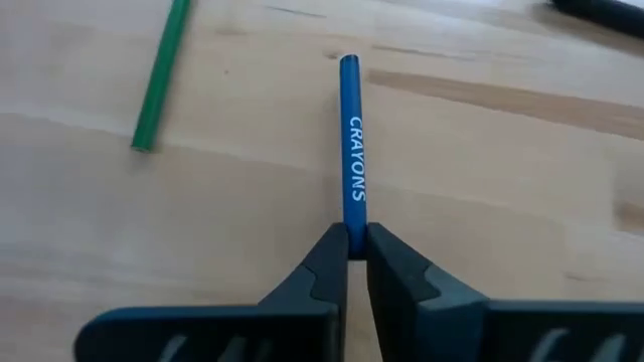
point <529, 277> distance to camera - 0.127 metres
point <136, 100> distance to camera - 0.131 metres
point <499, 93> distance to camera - 0.145 metres
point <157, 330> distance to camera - 0.035 metres
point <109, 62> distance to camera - 0.134 metres
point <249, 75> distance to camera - 0.138 metres
